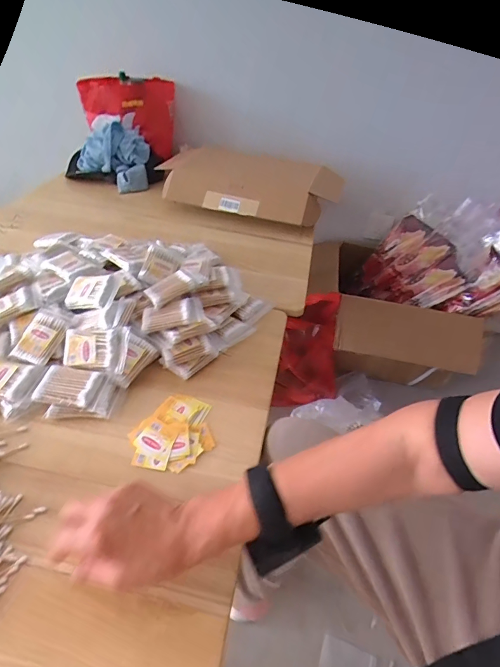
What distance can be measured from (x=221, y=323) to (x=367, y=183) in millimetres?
588

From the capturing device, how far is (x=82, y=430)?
1.641ft

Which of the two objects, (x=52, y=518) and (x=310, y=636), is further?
(x=310, y=636)

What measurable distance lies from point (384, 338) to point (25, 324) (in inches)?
37.98

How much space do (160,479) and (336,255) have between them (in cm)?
101.8

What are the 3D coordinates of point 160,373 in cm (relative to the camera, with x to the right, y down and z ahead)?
(-13.5, 6.0, 58.2)

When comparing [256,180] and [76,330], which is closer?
[76,330]

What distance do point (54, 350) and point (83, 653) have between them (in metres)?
0.36

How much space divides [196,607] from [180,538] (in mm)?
96

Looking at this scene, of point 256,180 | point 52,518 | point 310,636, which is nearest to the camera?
point 52,518

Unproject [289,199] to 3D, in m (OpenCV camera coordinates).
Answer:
(0.114, -0.384, 1.107)

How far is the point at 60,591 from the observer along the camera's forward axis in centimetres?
36.7

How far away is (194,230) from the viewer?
94.9 centimetres

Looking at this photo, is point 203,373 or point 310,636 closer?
point 203,373

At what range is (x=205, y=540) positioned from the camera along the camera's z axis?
0.33 meters

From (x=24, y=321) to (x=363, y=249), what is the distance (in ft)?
3.57

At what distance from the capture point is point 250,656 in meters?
0.74

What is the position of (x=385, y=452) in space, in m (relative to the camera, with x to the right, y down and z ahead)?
(0.109, 0.096, 0.312)

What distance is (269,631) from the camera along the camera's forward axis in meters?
0.77

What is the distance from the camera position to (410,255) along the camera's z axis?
119.6 centimetres

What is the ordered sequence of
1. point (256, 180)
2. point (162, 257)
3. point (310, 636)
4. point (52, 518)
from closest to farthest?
1. point (52, 518)
2. point (162, 257)
3. point (310, 636)
4. point (256, 180)

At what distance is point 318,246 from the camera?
49.87 inches

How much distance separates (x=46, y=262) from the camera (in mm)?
649
